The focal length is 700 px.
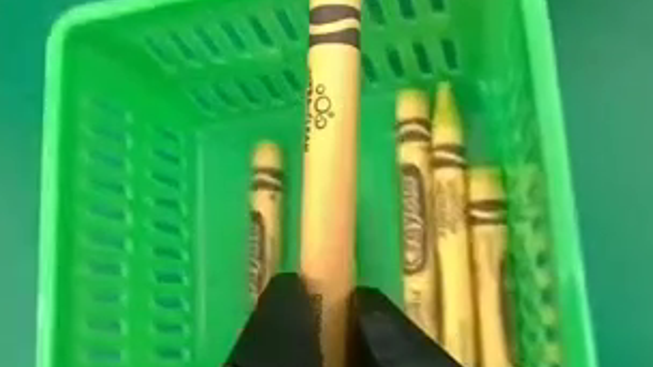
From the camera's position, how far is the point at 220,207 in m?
0.20

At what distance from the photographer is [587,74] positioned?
19.2 cm

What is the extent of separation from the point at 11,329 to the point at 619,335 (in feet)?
0.58

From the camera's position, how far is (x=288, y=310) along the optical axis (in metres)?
0.09

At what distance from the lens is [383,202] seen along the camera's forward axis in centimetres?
19.5

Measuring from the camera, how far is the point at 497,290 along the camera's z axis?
170 mm

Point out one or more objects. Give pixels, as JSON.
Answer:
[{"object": "yellow crayon", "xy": [327, 114]}]

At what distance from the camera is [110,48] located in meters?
0.17

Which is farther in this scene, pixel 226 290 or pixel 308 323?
pixel 226 290

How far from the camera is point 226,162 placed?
0.21m

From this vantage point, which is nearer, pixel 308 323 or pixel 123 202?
pixel 308 323

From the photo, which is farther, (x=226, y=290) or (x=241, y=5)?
(x=226, y=290)

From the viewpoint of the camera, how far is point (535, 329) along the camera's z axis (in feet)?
0.51

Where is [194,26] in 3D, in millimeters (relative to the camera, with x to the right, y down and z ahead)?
(-32, -38, 168)

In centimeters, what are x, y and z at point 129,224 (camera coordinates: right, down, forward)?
(-5.2, 1.1, 17.9)

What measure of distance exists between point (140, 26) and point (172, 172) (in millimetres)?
47
